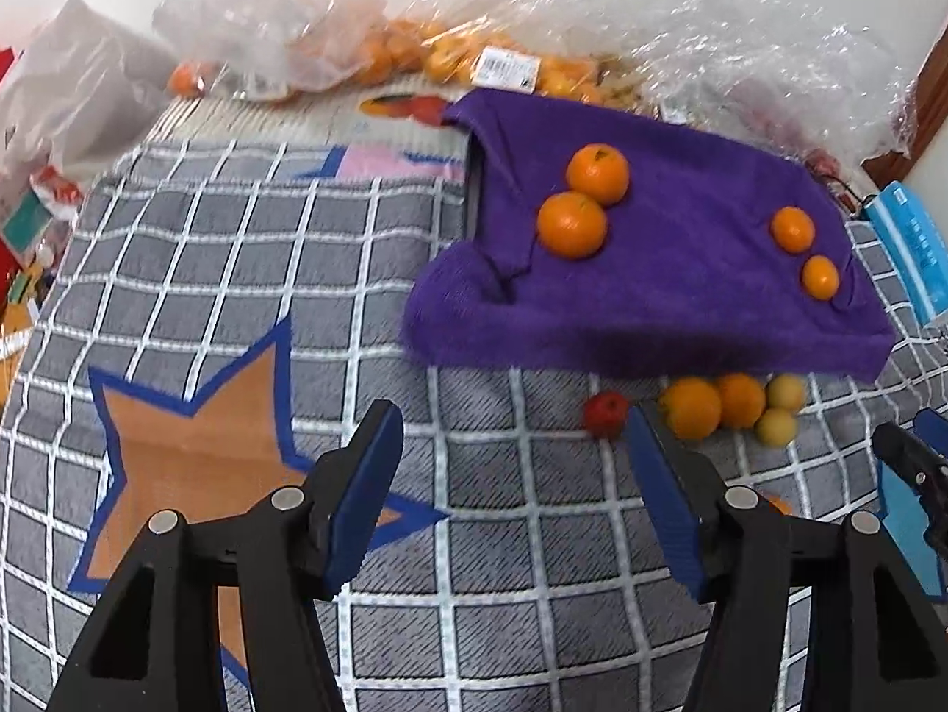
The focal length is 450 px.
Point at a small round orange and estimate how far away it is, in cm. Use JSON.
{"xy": [572, 223], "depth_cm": 25.4}
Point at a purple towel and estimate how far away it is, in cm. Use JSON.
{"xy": [687, 285], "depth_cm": 28.2}
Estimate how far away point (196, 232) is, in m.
0.232
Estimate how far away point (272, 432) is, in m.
0.178
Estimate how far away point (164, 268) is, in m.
0.213
